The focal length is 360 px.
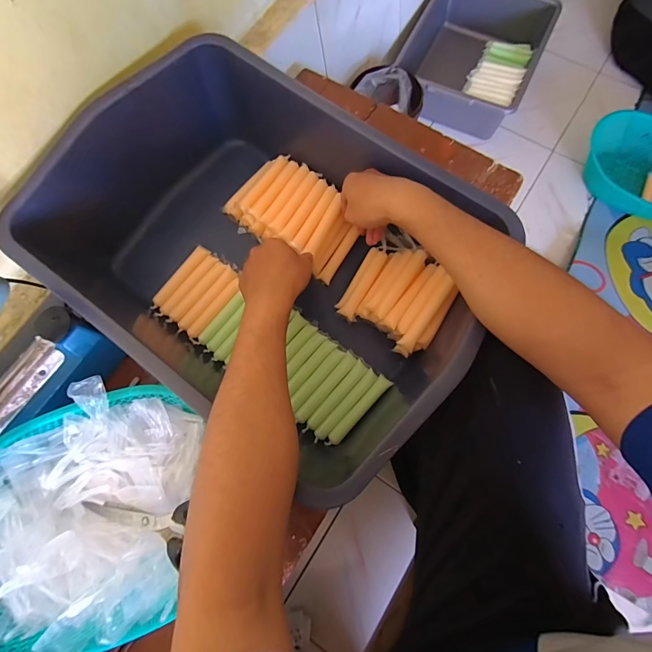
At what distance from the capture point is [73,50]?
408 millimetres

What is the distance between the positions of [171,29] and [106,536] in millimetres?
633

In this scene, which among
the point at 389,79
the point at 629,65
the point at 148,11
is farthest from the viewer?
the point at 629,65

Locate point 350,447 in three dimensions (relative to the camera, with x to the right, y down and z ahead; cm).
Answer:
(3.1, 15.2, 45.0)

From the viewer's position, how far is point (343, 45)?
736mm

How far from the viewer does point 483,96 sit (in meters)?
0.821

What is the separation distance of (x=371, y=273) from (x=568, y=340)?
0.858 ft

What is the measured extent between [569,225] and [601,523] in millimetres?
649

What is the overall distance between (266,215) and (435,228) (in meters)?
0.255

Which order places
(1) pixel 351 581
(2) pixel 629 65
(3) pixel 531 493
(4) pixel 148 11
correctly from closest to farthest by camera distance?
(3) pixel 531 493, (4) pixel 148 11, (1) pixel 351 581, (2) pixel 629 65

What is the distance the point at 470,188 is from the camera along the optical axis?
38.7cm

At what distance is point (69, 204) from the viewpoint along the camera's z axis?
1.470 feet

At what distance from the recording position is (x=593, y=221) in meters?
0.841

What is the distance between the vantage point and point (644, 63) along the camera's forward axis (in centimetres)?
93.4

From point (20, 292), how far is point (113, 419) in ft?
0.768

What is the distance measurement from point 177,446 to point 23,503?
166 mm

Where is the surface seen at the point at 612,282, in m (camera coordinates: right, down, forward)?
(0.635, -0.097, 0.780)

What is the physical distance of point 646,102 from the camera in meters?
0.938

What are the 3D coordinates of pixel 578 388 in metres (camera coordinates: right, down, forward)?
(0.213, 0.052, 0.299)

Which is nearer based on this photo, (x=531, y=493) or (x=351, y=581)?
(x=531, y=493)

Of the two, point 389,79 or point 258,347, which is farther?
point 389,79

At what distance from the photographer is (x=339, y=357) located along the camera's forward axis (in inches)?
18.76

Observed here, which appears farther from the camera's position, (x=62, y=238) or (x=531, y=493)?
(x=62, y=238)
